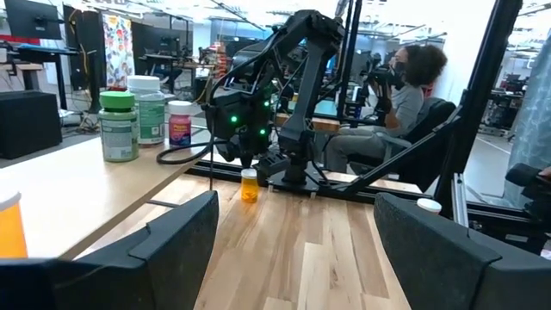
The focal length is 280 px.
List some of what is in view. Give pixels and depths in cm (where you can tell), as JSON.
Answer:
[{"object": "seated person", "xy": [398, 102]}, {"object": "pinkish bottle", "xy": [179, 123], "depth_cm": 48.2}]

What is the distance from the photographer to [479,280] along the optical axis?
60 millimetres

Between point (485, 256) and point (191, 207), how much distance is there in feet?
0.25

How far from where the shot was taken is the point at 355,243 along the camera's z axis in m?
0.54

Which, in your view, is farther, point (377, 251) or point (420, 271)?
point (377, 251)

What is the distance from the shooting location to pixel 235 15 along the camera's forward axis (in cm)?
454.6

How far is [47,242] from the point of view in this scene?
238mm

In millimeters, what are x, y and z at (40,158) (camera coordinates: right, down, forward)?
(-336, 2, 392)

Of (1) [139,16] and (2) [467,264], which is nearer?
(2) [467,264]

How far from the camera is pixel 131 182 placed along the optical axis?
358 millimetres

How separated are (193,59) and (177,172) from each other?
482.4 centimetres

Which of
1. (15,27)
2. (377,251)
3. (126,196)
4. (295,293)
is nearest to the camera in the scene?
(126,196)

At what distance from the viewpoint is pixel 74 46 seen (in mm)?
3579

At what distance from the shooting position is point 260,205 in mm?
648

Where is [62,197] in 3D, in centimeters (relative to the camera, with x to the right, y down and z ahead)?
(-23.9, 4.5, 30.7)

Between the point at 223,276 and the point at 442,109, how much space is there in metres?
1.57

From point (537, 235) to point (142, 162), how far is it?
0.89 metres

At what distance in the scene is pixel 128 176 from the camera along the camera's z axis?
37.5 centimetres
